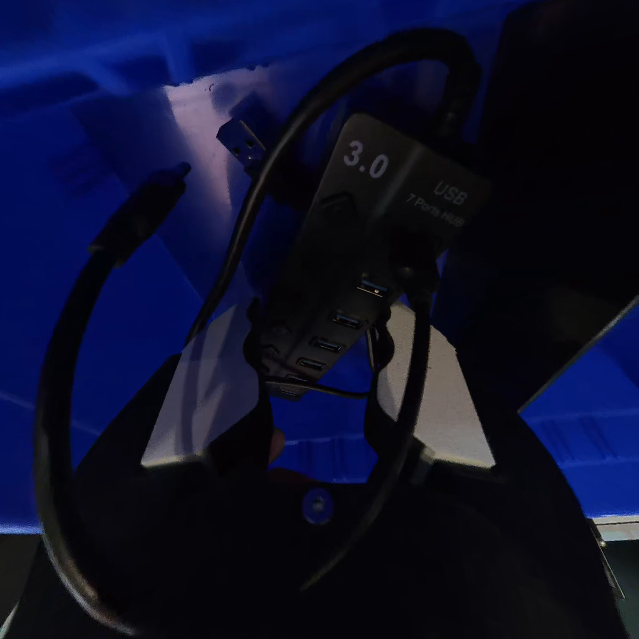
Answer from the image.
how much behind the point at (603, 349) is the point at (601, 522)
A) 306.9cm B) 141.9cm

A

What's the distance from my viewpoint to the point at (529, 110)?
A) 6.9cm B) 3.4cm

A

Find the distance between the black USB hub located at (373, 242) and the camera.
A) 8.8cm B) 25.6cm C) 15.0cm

A

Estimate depth: the point at (408, 198).
A) 7.7cm B) 4.5cm

A

the depth at the point at (96, 394)?
A) 8.7cm B) 5.1cm

A

For this image, determine the depth of the point at (550, 86).
A) 6.3cm B) 10.4cm

A

I'd like the distance from the camera to the point at (112, 386).
A) 13.4cm B) 9.3cm C) 6.5cm

B

